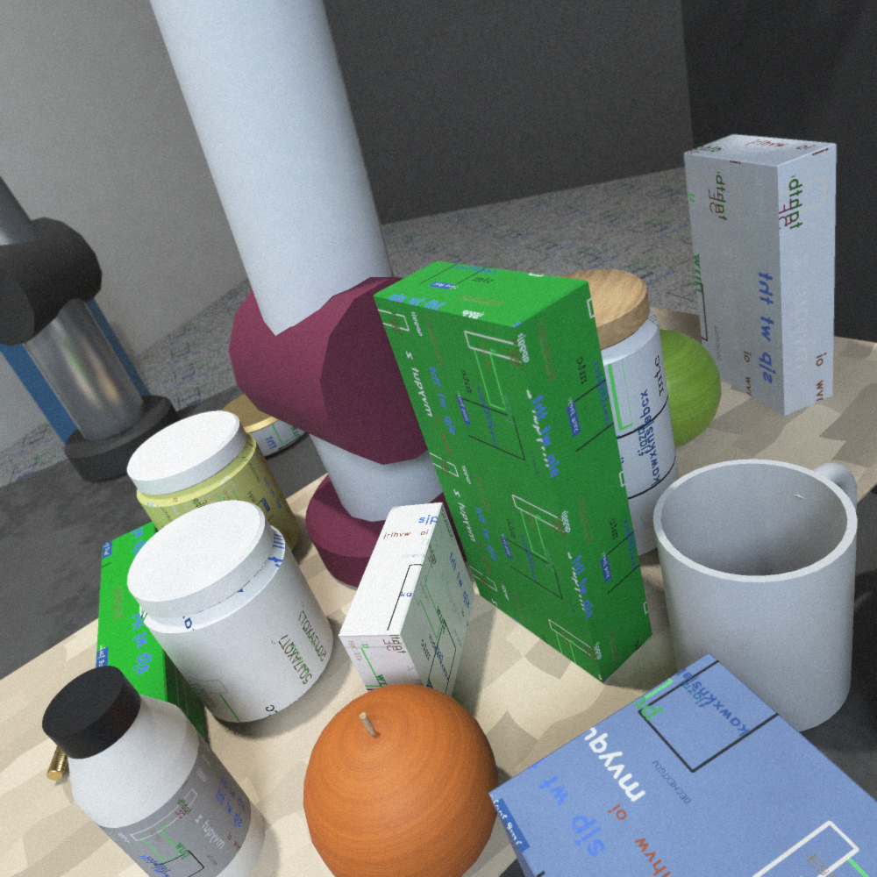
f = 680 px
Prompt: Estimate the camera's range to the jar at (231, 609).
[a] 0.466 m
[b] 0.217 m
[c] 0.148 m
[d] 0.318 m
Response: [d]

Prompt: Depth of the box at (766, 264) from the viewer?
[a] 0.268 m
[b] 0.897 m
[c] 0.599 m
[d] 0.401 m
Response: [d]

Prompt: Depth reading at the mug at (765, 614)?
[a] 0.140 m
[b] 0.240 m
Response: [b]

Prompt: Estimate the camera's range to point (221, 360).
[a] 2.732 m
[b] 11.169 m
[c] 5.524 m
Response: [a]

Prompt: Depth to point (839, 327), please.
[a] 0.799 m
[b] 0.406 m
Response: [a]

Prompt: Relative to the camera, is point (716, 724) nearer than point (709, 336)?
[a] No
[b] Yes
Response: [b]

